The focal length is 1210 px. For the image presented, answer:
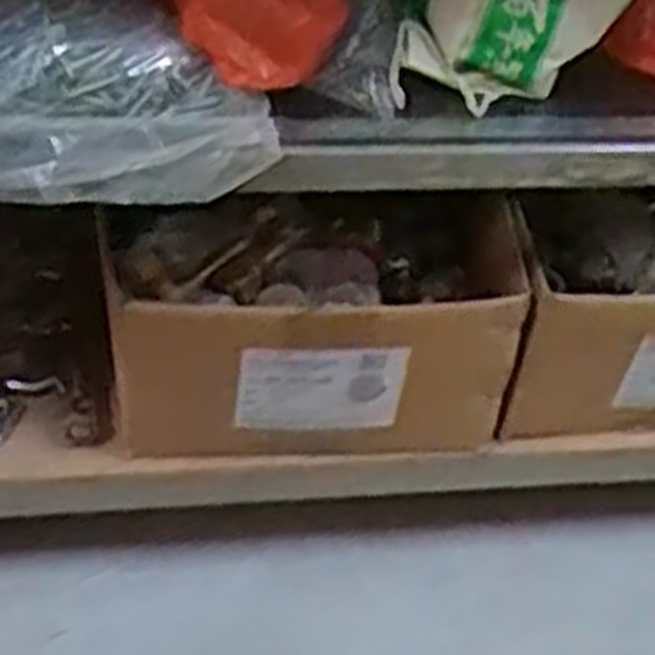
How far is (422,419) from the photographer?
69.0 centimetres

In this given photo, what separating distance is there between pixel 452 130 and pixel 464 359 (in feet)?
0.469

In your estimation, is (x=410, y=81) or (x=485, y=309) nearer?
(x=410, y=81)

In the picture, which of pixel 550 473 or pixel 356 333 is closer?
pixel 356 333

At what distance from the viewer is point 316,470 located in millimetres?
717

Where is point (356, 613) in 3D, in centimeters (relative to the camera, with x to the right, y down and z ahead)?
(1.8, 17.7, 77.0)

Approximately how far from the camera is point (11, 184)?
1.624ft

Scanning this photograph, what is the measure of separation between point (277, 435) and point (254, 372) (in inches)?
2.23

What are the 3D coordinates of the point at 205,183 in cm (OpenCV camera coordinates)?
(-5.3, -6.3, 52.8)

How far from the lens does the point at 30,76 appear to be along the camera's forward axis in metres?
0.496

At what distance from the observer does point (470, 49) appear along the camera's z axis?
56.2cm

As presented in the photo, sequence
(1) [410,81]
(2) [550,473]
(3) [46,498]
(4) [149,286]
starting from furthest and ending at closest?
(2) [550,473] > (3) [46,498] > (4) [149,286] > (1) [410,81]

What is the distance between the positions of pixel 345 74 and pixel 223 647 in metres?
0.364

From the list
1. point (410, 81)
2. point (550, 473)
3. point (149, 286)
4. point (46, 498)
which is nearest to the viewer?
point (410, 81)

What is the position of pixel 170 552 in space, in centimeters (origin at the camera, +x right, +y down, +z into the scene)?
(-9.9, 14.2, 77.4)

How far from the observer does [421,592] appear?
0.784m

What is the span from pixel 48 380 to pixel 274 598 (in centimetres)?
19.6

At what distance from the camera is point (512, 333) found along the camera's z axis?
65.0 cm

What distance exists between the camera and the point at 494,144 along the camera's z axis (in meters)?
0.570

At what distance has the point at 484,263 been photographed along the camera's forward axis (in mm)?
682

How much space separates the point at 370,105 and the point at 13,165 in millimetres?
169

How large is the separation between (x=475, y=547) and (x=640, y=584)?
0.106 m

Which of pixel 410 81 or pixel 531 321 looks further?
pixel 531 321
